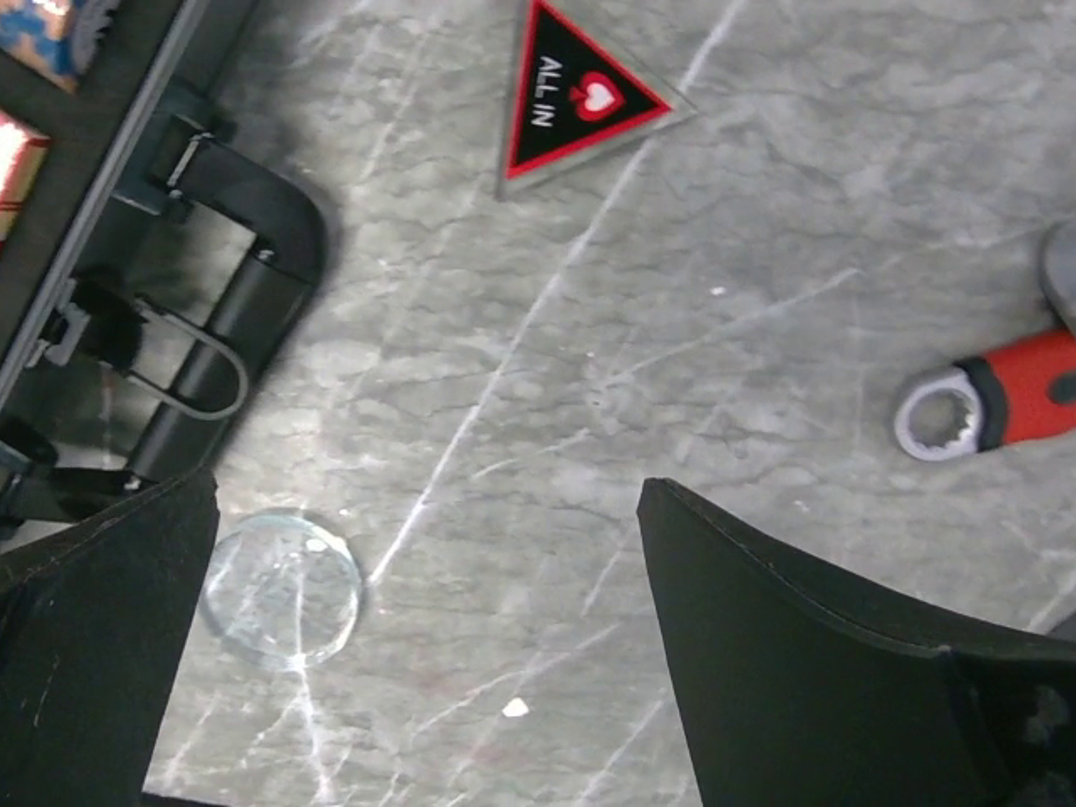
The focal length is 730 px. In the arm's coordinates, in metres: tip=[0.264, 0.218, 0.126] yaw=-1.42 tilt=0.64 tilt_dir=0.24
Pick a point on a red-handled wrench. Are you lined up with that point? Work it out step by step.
Red-handled wrench: at (1049, 385)
Where the gripper would land if lowered vertically: (458, 377)
Error right in the picture ≈ 0.198 m
Error up in the picture ≈ 0.002 m
Picture right, in the arm's axes = (cos(yaw), sin(yaw)) = (cos(-1.42), sin(-1.42)) = (0.150, -0.989)
Picture up, in the arm's axes = (-sin(yaw), cos(yaw)) = (0.989, 0.150)
Move = error right × picture right + error up × picture up = 0.198 × (0.150, -0.989) + 0.002 × (0.989, 0.150) = (0.032, -0.196) m
New position = tip + move = (0.264, 0.218) + (0.032, -0.196) = (0.296, 0.022) m
Length of the move = √(0.032² + (-0.196)²) = 0.199 m
Lined up (within 0.02 m)? 0.199 ≥ 0.02, so no
